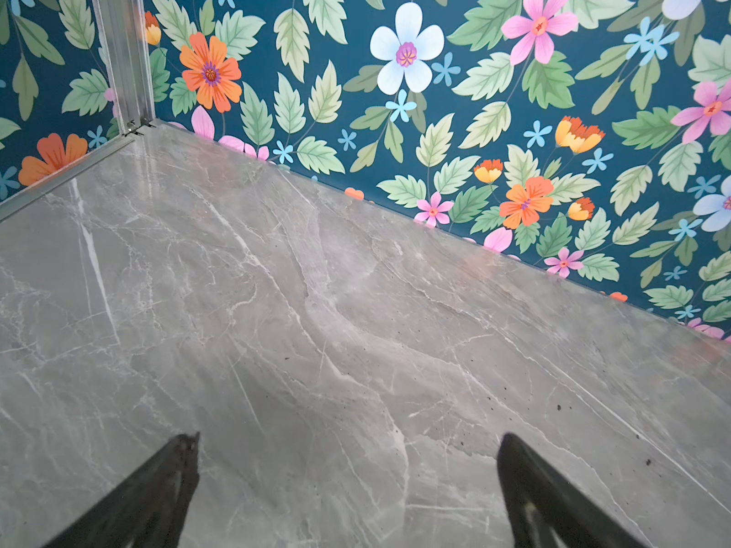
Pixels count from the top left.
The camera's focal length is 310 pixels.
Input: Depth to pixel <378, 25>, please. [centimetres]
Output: 36.2cm or so.
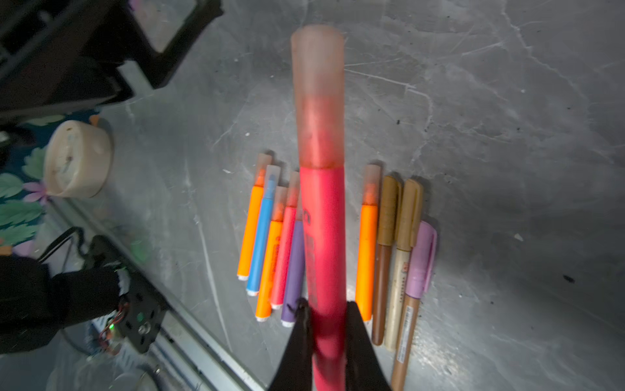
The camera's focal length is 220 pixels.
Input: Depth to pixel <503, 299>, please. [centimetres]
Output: 16.6cm or so.
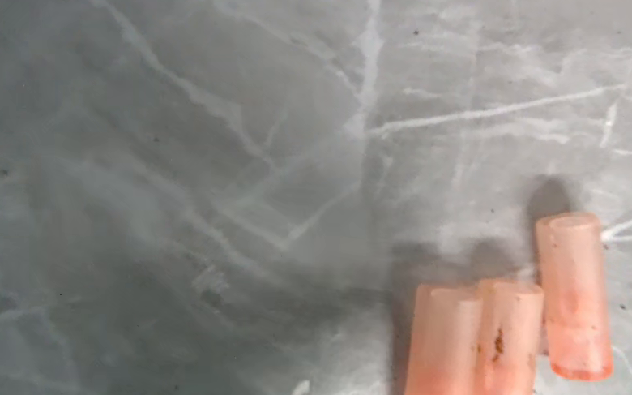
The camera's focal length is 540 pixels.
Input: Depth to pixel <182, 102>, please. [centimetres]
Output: 11.2cm or so.
